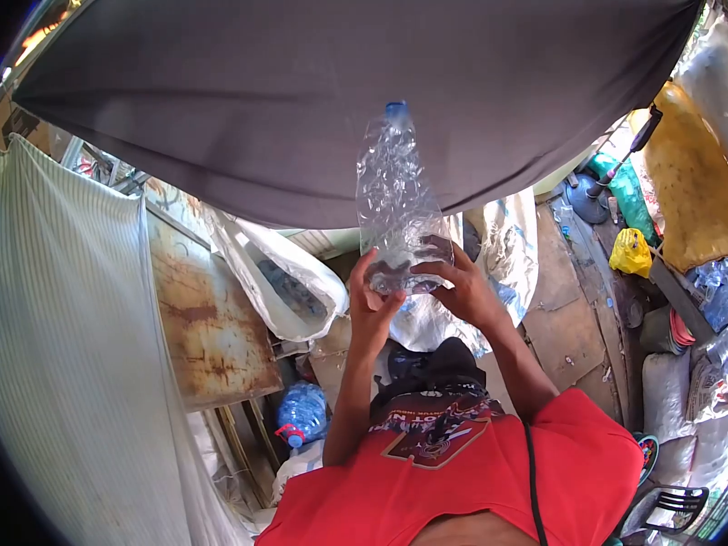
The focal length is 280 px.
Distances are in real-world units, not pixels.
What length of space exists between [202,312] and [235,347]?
21.3 centimetres

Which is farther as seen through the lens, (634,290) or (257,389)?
(634,290)

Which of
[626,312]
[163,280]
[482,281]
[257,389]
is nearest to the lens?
[482,281]

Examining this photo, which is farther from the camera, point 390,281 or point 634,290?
point 634,290

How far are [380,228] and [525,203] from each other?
84.0cm

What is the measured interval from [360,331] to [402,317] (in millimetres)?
860

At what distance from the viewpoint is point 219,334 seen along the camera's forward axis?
3.126ft

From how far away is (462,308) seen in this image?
0.358 metres

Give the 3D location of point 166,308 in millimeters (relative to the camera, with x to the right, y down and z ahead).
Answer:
(-618, 120, 706)

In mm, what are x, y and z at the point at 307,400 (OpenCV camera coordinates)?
(-286, 627, 1254)

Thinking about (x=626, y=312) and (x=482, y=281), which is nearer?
(x=482, y=281)

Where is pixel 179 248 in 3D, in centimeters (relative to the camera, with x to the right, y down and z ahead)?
(-67.4, -7.6, 85.4)

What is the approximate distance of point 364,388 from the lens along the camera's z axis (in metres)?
0.399

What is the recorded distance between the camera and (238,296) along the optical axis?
123.1 centimetres

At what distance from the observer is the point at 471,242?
1.314m

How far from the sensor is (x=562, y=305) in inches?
52.29

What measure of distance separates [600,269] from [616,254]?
158 mm

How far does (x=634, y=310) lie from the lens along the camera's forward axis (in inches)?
44.96

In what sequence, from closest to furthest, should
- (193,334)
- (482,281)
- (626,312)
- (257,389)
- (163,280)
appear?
(482,281) < (163,280) < (193,334) < (257,389) < (626,312)

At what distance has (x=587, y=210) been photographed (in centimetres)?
141.3

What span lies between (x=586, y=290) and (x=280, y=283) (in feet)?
5.835

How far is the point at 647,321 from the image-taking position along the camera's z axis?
1.119 m

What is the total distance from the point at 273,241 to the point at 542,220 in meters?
1.570
